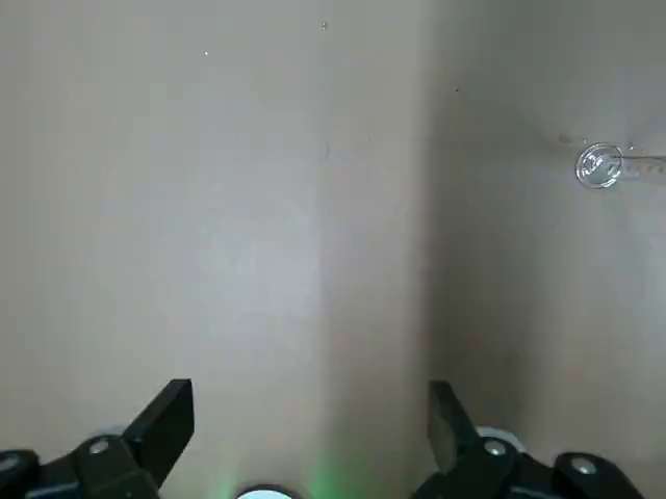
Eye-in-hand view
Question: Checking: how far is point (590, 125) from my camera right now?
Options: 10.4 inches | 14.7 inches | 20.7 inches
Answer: 20.7 inches

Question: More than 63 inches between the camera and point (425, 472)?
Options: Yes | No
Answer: No

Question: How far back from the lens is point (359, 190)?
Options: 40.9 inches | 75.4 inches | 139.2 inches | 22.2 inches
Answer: 22.2 inches

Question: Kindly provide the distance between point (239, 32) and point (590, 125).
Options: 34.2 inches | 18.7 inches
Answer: 18.7 inches

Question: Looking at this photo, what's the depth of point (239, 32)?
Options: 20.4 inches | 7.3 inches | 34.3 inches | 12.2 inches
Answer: 20.4 inches

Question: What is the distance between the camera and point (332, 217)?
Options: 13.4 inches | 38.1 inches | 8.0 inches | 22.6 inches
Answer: 22.6 inches

